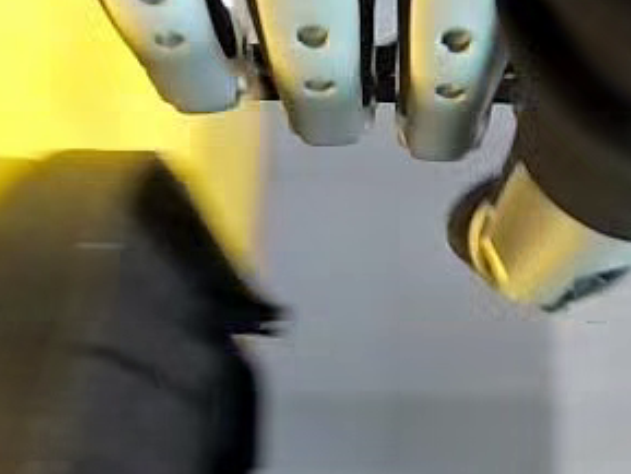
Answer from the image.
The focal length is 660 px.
How much distance separates the camera from point (103, 346)?
A: 38 centimetres
B: 21 centimetres
B
is the camera less than 4.6 centimetres away from point (481, 101)
A: Yes
B: No
B
Find the depth of point (221, 33).
A: 11 centimetres
B: 7 centimetres
C: 18 centimetres
A
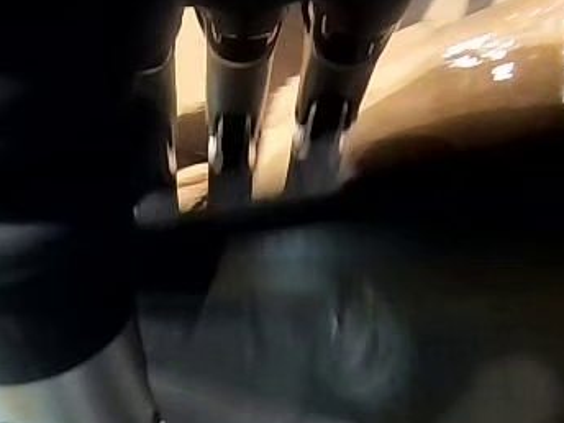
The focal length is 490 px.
How much distance separates the camera from point (546, 315)?
A: 7 centimetres
B: 14 centimetres
B
is the camera less than 10 centimetres away from point (507, 289)
A: No
B: Yes
A
Find the depth of point (491, 386).
A: 30 centimetres
B: 15 centimetres
B
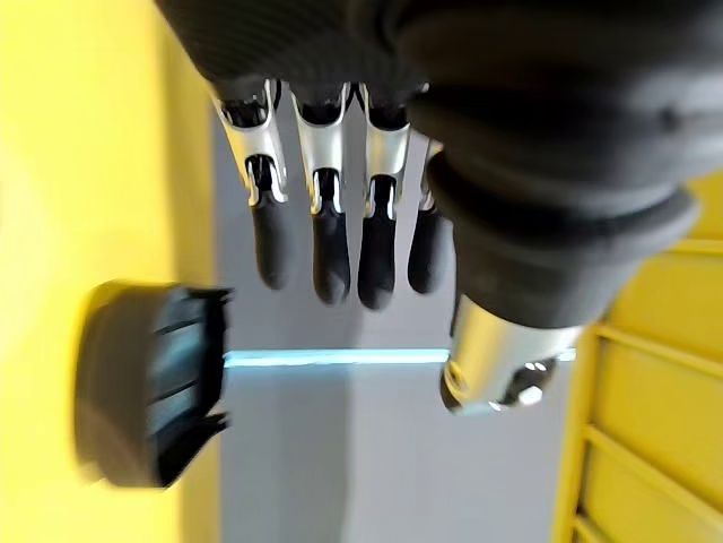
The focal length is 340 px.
How much distance separates the camera from point (520, 365)?
A: 8 centimetres
B: 16 centimetres
C: 4 centimetres
D: 2 centimetres
A
is the camera less than 30 centimetres away from point (223, 110)
A: Yes
B: No
A
Find the depth of point (229, 59).
A: 2 centimetres
B: 12 centimetres
C: 4 centimetres
D: 7 centimetres
D
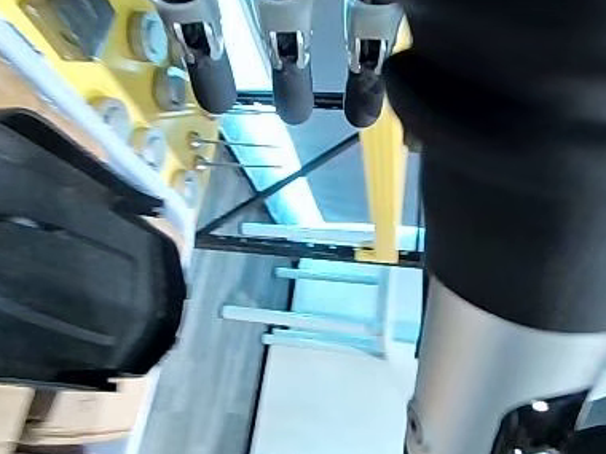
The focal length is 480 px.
How much distance separates the camera from point (429, 46)?
A: 3 centimetres
B: 6 centimetres
C: 4 centimetres
B
is the camera less than 3 centimetres away from point (444, 190)
A: No
B: Yes
A
Find the depth of point (528, 383).
A: 8 centimetres
B: 14 centimetres
A
